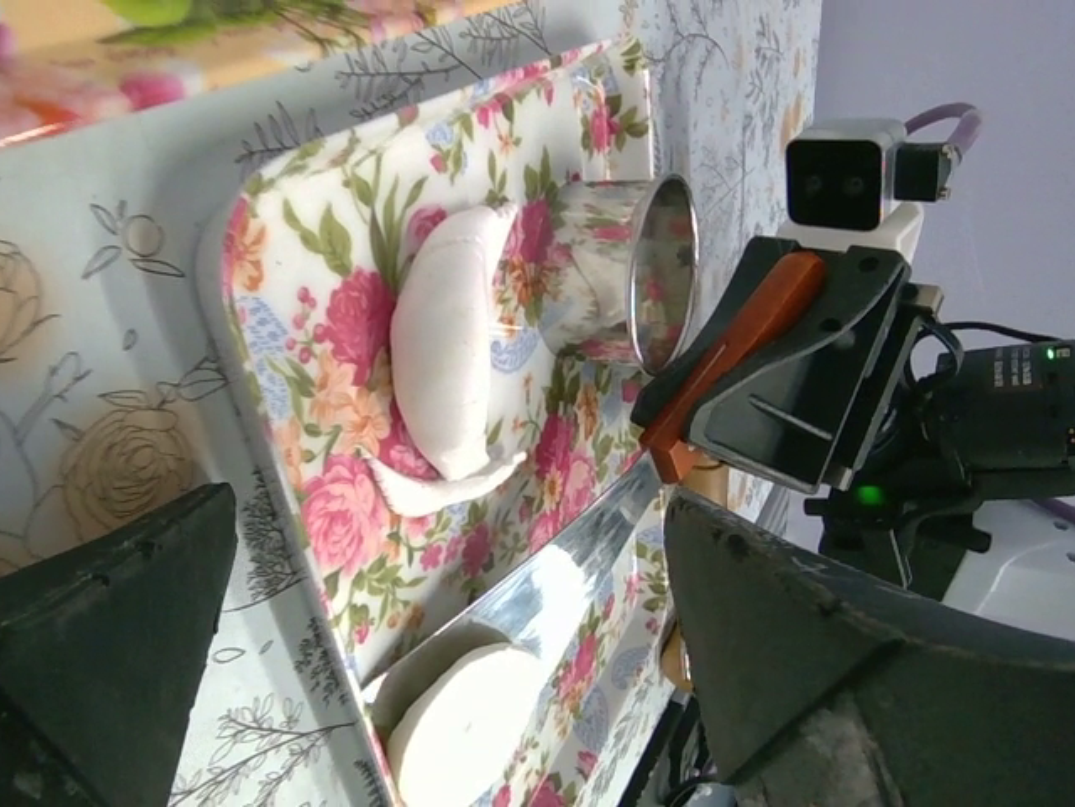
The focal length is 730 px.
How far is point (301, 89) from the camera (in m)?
0.155
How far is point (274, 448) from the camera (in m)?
0.139
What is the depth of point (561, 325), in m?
0.252
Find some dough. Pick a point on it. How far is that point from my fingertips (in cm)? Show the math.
Where the fingertips would meet: pixel (441, 502), depth: about 14.9 cm
Dough: pixel (440, 327), depth: about 17.8 cm
Ahead = object depth - fingertip depth = 17.8 - 14.9 = 2.9 cm
Right of the fingertips: about -0.1 cm
Down from the fingertips: about -3.9 cm
Total distance = sqrt(ahead^2 + right^2 + down^2) = sqrt(2.9^2 + (-0.1)^2 + (-3.9)^2) = 4.9 cm
